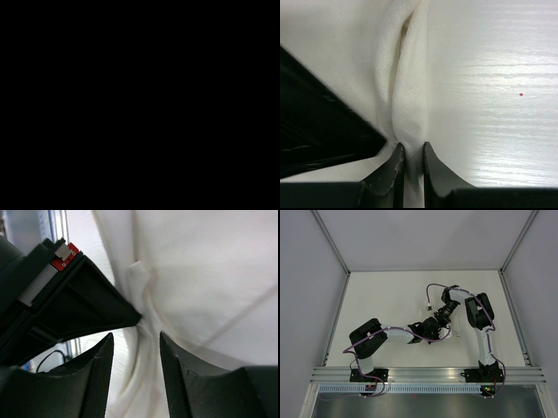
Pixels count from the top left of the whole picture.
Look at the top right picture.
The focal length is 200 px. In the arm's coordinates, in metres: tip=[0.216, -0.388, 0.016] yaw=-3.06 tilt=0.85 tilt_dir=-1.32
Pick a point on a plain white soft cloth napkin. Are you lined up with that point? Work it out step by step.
Plain white soft cloth napkin: pixel (409, 84)
Where the gripper would land if it went straight down: (414, 146)
Gap right in the picture: about -0.003 m
Gap up in the picture: about 0.045 m
Picture right, in the arm's axes = (cos(yaw), sin(yaw)) = (cos(-3.06), sin(-3.06)) = (-0.997, -0.082)
Picture up, in the arm's axes = (-sin(yaw), cos(yaw)) = (0.082, -0.997)
Move = gap right * picture right + gap up * picture up = -0.003 * (-0.997, -0.082) + 0.045 * (0.082, -0.997) = (0.007, -0.045) m
Target = tip + move = (0.216, -0.388) + (0.007, -0.045) = (0.223, -0.433) m
Length of the move = sqrt(0.007^2 + (-0.045)^2) = 0.046 m
Lined up (within 0.02 m)? 0.046 >= 0.02, so no
